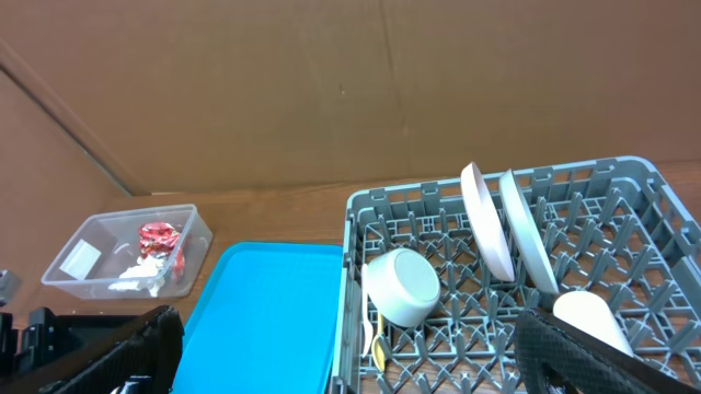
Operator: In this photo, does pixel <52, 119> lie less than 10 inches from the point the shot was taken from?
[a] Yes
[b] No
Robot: b
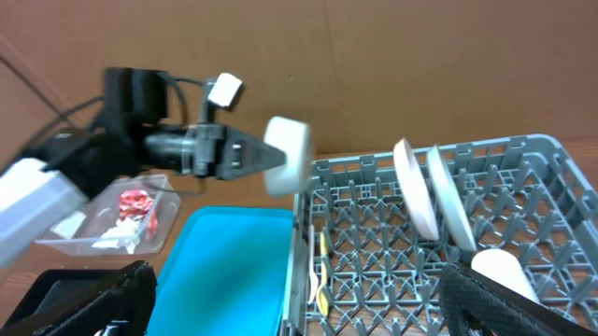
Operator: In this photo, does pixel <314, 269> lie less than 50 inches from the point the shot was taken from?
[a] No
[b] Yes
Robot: b
